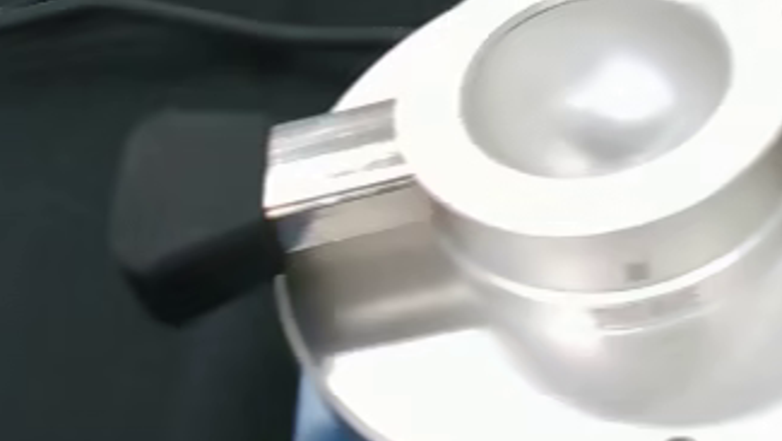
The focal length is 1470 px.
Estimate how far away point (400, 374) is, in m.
0.269
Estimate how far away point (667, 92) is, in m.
0.287
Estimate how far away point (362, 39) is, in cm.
48.4
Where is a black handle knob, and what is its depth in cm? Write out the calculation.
Pixel: (191, 239)
Edge pixels: (111, 225), (262, 208)
Size in the image = sqrt((262 - 111)^2 + (225 - 208)^2) = 152 px
Real size ≈ 2.8 cm
Depth = focal length * real size / size in the image = 1470 * 2.8 / 152 = 27.1 cm
